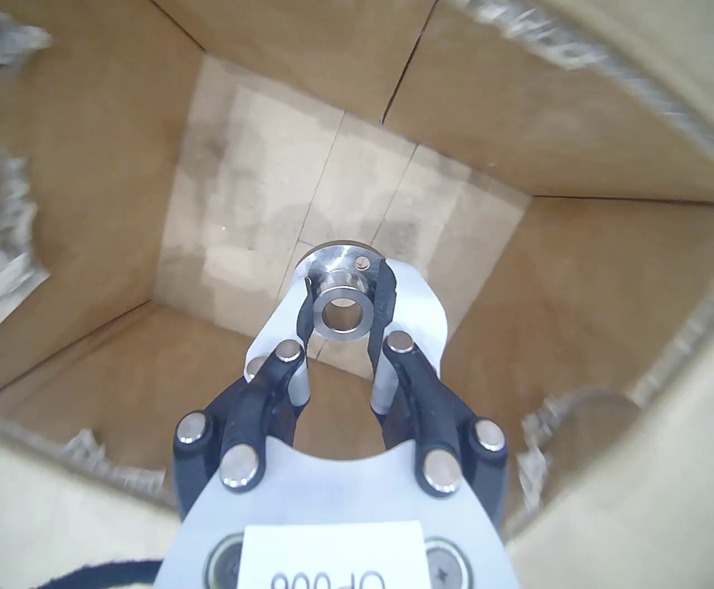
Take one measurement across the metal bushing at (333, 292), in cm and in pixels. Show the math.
Real size ≈ 4.7 cm
Edges: (326, 338), (342, 241)
Size in the image = √((342 − 326)² + (338 − 241)²) = 98 px
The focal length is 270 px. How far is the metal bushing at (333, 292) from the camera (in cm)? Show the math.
Depth = focal length × real size / size in the image = 270 × 4.7 / 98 = 12.9 cm
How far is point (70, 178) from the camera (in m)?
0.131
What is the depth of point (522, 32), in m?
0.065
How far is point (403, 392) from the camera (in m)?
0.079
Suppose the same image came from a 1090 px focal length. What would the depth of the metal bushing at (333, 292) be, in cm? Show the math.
Depth = focal length × real size / size in the image = 1090 × 4.7 / 98 = 52.3 cm
